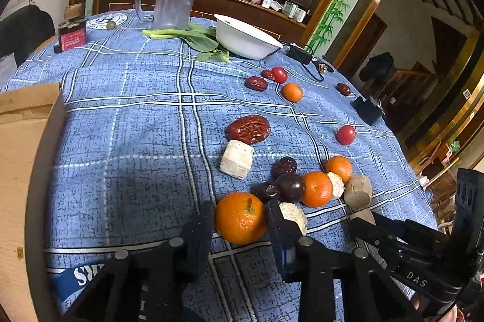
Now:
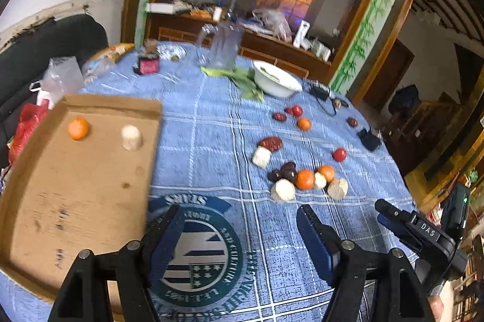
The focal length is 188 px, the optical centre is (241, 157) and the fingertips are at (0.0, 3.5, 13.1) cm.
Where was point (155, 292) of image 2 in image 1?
out of view
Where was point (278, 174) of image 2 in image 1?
[271, 188]
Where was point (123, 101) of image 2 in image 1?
[13, 97]
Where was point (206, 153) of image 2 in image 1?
[131, 167]
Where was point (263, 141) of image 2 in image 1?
[235, 125]
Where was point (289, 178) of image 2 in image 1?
[292, 193]
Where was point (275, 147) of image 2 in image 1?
[258, 133]
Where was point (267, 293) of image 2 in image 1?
out of view
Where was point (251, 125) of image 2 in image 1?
[214, 99]
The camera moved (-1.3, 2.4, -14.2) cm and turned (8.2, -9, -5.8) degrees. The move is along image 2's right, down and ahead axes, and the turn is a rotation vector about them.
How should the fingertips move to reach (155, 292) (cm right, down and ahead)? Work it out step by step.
Match in image 1: out of view, so can't triangulate
Estimated depth ≈ 13.6 cm
Right of the camera ≈ -8.6 cm
Down from the camera ≈ 13.5 cm
From the fingertips = (right, down, depth) - fingertips = (-8.6, 13.5, 13.6) - (0.0, 3.5, 13.1) = (-8.6, 10.0, 0.5) cm
Between the fingers? no
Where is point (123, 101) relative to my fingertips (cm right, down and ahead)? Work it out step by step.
Match in image 1: (13, 97)
Lens distortion: too large to triangulate
Estimated depth ≈ 25.5 cm
Right of the camera ≈ -19.4 cm
Down from the camera ≈ -9.3 cm
From the fingertips = (right, down, depth) - fingertips = (-19.4, -9.3, 25.5) - (0.0, 3.5, 13.1) = (-19.4, -12.8, 12.4) cm
Between the fingers? no
